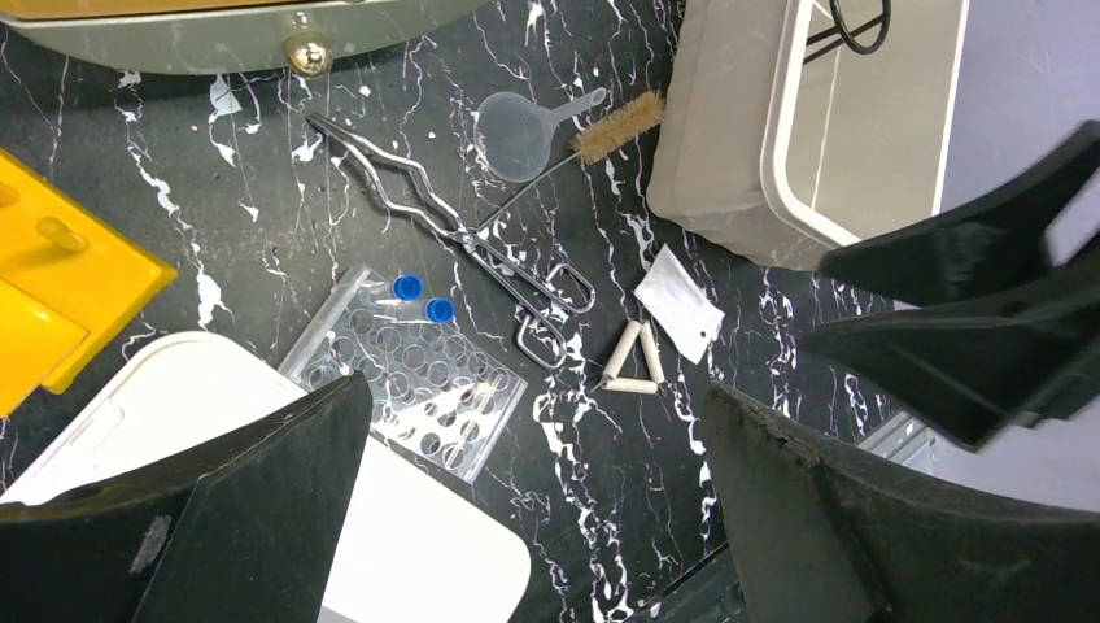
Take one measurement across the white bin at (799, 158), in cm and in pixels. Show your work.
Physical size: about 23.3 cm
Opposite edges: (669, 104), (946, 144)
Size in the image = sqrt((946 - 669)^2 + (144 - 104)^2) = 280 px
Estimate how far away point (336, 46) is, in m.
0.293
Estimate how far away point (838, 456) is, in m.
0.090
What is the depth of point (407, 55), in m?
0.361
